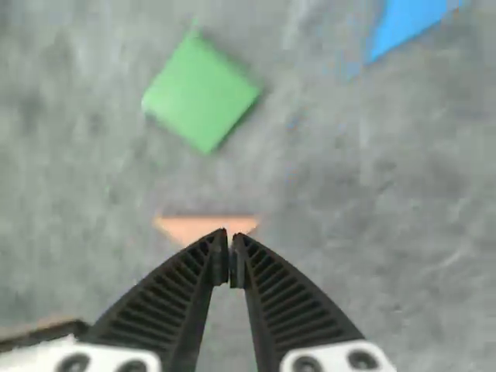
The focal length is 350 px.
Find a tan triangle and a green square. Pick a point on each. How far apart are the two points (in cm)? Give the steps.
Tan triangle: pixel (184, 230), depth ≈ 16.3 cm
Green square: pixel (202, 93), depth ≈ 13.8 cm
Offset across the image ≈ 5.8 cm
Depth offset = 16.3 - 13.8 = 2.5 cm
Distance = sqrt(offset across the image^2 + depth offset^2) = sqrt(5.8^2 + 2.5^2) = 6.3 cm
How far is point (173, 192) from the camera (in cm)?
16.2
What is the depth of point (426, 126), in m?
0.160
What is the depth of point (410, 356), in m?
0.205
